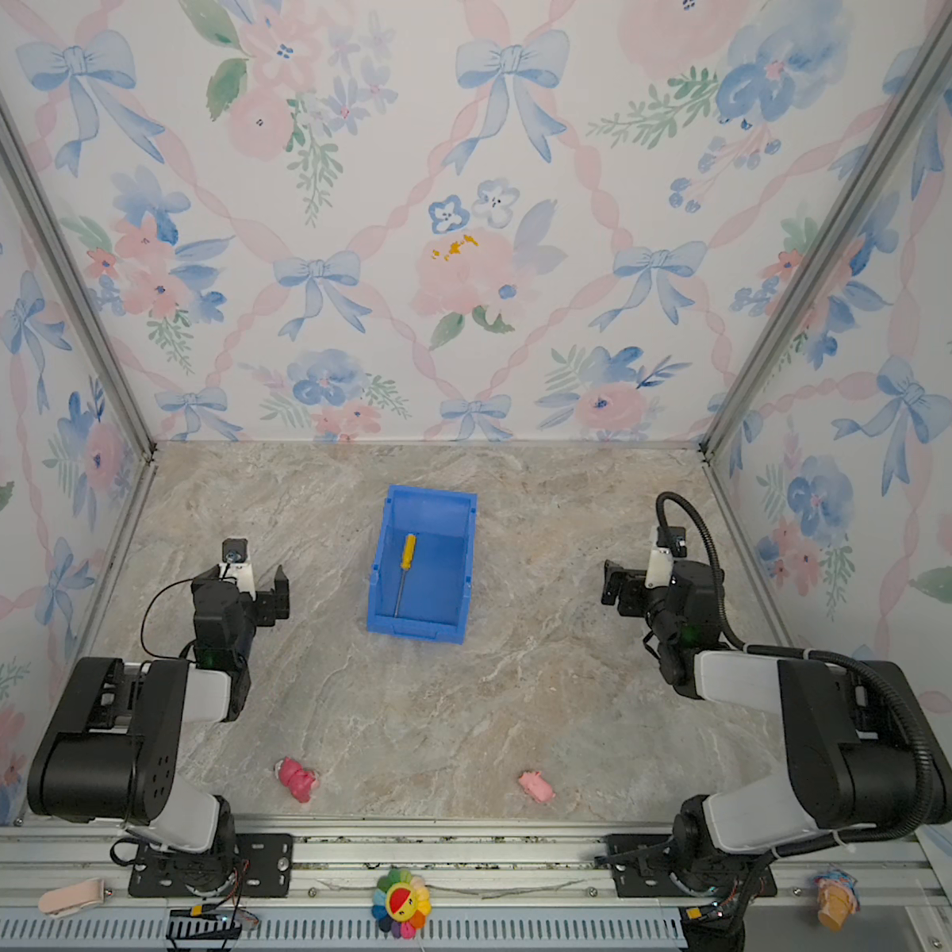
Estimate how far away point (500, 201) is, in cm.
89.0
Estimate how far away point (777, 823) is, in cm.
54.7
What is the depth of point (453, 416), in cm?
120.9
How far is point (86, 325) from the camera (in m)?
1.004
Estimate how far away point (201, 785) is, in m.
0.820
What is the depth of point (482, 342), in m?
1.075
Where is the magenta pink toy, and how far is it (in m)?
(301, 783), 0.791 m
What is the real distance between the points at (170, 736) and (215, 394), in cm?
80.5
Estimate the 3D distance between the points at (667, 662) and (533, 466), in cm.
54.6
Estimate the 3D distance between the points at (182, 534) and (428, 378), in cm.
54.4
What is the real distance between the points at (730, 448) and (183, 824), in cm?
117.2
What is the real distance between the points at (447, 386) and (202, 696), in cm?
73.5
